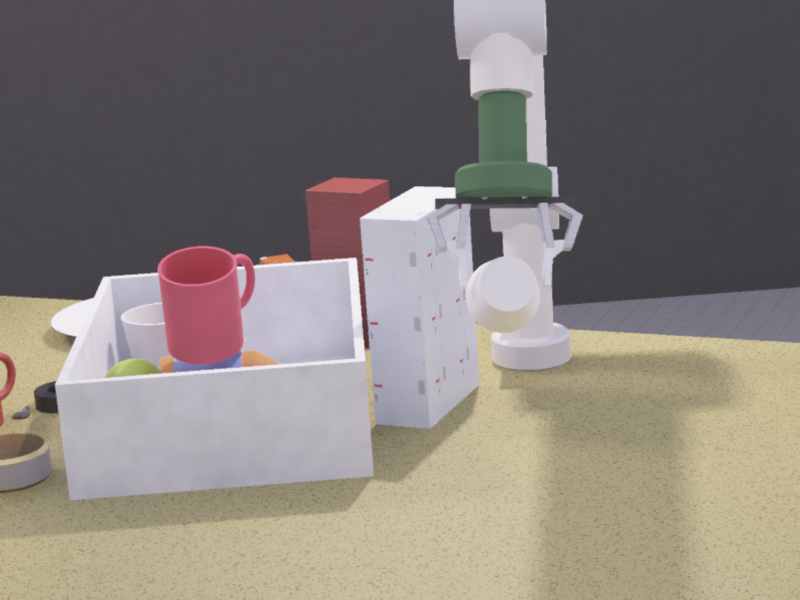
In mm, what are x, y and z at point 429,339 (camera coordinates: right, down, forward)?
(31, 41, 1831)

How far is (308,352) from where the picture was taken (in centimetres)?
210.0

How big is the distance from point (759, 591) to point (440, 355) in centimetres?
53.1

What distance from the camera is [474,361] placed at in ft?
6.413

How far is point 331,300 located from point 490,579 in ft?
2.178

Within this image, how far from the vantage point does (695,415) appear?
1.833 meters

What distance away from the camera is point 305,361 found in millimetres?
2090

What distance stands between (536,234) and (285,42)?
8.679ft

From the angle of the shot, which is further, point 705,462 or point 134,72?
point 134,72

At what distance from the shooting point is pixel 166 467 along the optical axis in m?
1.716

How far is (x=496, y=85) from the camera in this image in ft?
4.862

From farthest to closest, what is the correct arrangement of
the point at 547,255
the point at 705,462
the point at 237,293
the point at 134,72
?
the point at 134,72 → the point at 237,293 → the point at 705,462 → the point at 547,255

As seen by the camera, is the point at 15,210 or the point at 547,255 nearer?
the point at 547,255

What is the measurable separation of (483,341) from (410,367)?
31.0 centimetres

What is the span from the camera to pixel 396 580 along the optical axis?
149.4 centimetres

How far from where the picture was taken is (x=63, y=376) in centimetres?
171.2

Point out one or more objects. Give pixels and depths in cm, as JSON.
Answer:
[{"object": "cup", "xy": [503, 295], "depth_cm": 144.3}]

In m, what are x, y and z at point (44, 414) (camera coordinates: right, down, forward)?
(-0.402, 0.129, 1.976)
